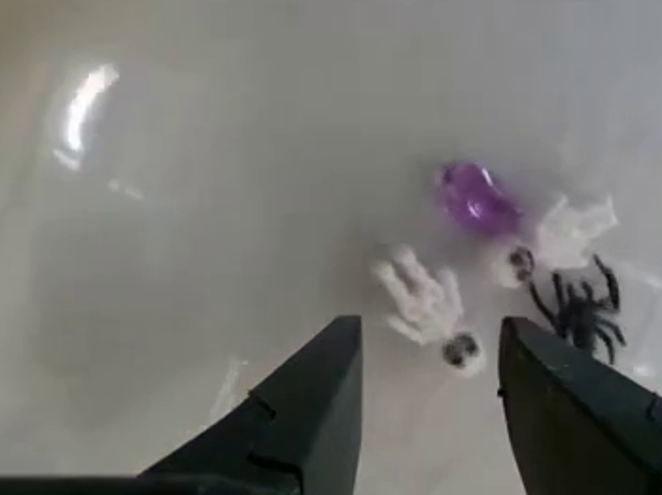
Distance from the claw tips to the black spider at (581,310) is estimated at 6.7 centimeters.
